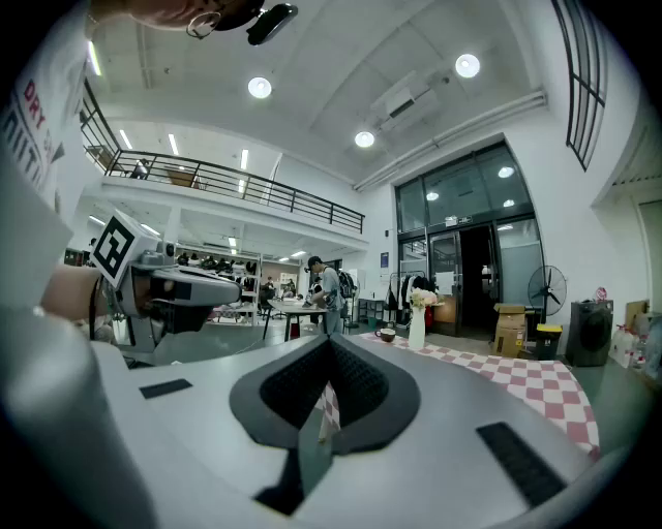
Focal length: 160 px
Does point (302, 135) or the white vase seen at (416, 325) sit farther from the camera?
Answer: Point (302, 135).
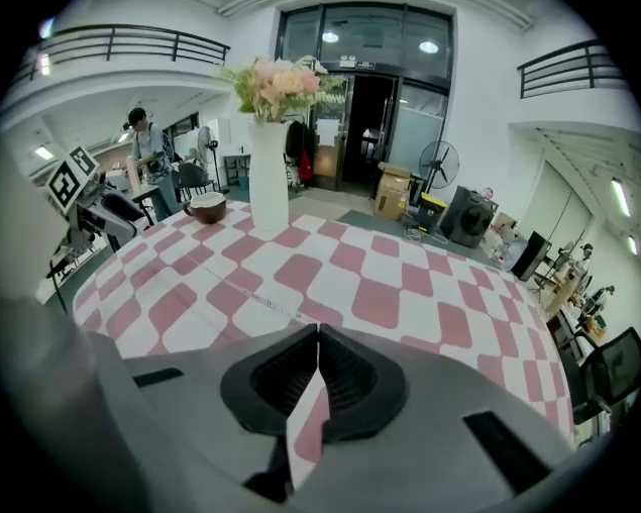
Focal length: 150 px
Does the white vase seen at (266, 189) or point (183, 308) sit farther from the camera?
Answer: The white vase seen at (266, 189).
